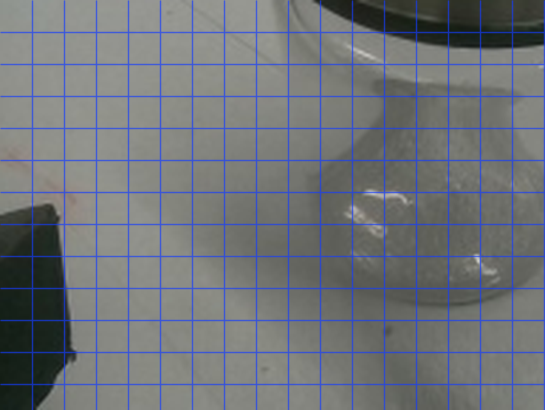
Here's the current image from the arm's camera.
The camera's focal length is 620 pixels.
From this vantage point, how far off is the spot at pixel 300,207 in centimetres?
Roughly 19.0 centimeters
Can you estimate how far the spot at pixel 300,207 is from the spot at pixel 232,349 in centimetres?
Roughly 4.8 centimeters
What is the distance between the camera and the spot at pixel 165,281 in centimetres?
Roughly 18.2 centimeters
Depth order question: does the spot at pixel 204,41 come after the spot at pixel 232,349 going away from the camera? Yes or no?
Yes
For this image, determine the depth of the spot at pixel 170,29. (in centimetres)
Roughly 24.9 centimeters
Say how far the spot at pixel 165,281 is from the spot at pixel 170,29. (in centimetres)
Roughly 11.5 centimeters
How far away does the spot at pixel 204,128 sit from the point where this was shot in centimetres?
Roughly 21.5 centimeters
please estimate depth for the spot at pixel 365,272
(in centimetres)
Roughly 17.1 centimeters
